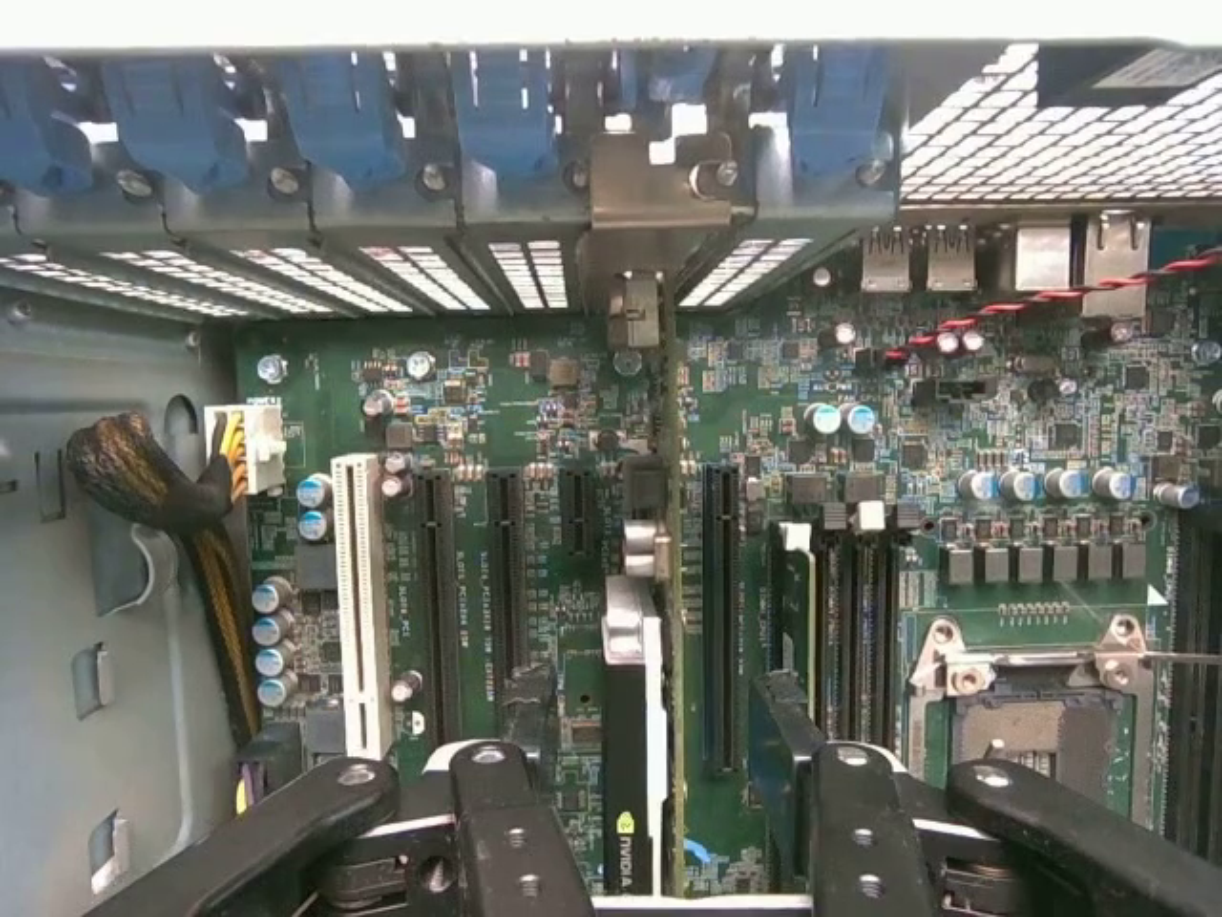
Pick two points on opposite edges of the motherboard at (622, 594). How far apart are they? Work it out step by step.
Actual span ≈ 27.1 cm
Edge pixels: (261, 617), (1175, 559)
Span in pixels = √((1175 − 261)² + (617 − 559)²) = 916 px
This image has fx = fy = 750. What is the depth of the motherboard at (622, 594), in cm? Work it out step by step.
Depth = focal length × actual span / span in pixels = 750 × 27.1 / 916 = 22.2 cm
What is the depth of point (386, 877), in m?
0.091
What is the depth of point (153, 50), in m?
0.064
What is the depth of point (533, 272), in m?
0.145
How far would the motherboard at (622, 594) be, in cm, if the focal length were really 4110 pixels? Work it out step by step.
Depth = focal length × actual span / span in pixels = 4110 × 27.1 / 916 = 121.6 cm
